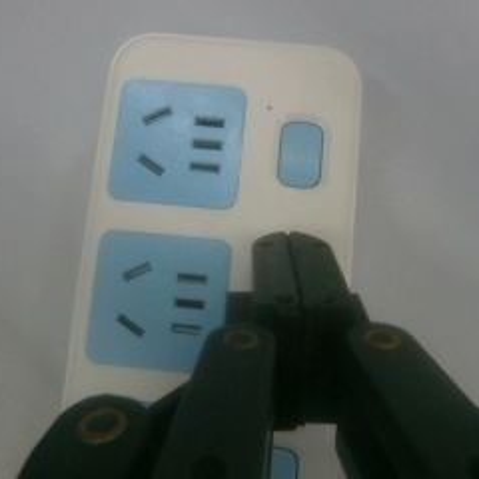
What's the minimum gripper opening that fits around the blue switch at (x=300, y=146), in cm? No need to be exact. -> A grasp on the blue switch at (x=300, y=146) requires a jaw opening of about 1 centimeter.
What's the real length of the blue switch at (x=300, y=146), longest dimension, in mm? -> Tip to tip, the blue switch at (x=300, y=146) measures about 18 millimeters.
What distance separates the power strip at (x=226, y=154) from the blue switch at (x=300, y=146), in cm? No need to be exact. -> Taking depth into account, the power strip at (x=226, y=154) and the blue switch at (x=300, y=146) are 2 centimeters apart.
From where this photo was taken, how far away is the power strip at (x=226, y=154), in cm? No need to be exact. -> Along the camera's viewing axis, the power strip at (x=226, y=154) is 12 centimeters out.
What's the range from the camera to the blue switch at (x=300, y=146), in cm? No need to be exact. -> The blue switch at (x=300, y=146) sits 12 centimeters from the camera.
